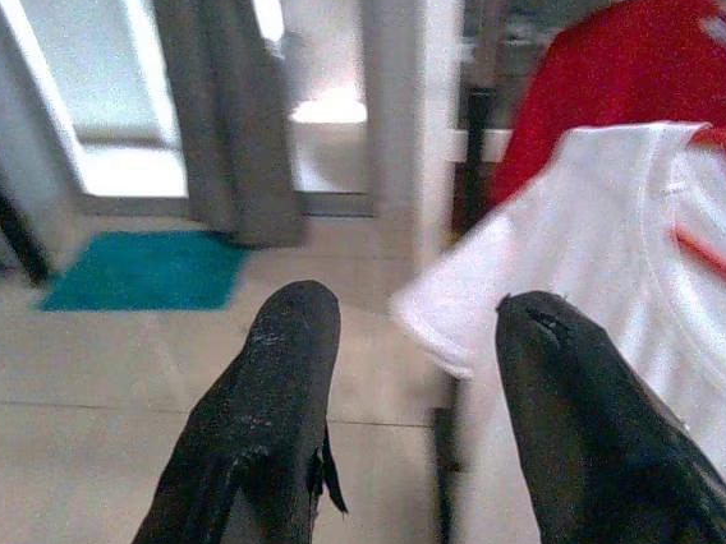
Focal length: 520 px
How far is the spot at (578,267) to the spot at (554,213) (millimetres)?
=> It's about 48 millimetres.
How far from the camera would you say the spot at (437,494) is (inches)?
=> 33.5 inches from the camera.
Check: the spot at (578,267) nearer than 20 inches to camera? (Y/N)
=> Y
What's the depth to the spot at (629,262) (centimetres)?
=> Estimated at 28.7 centimetres.
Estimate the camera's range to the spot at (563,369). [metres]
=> Somewhere near 0.074 metres.
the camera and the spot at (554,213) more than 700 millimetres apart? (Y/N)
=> N
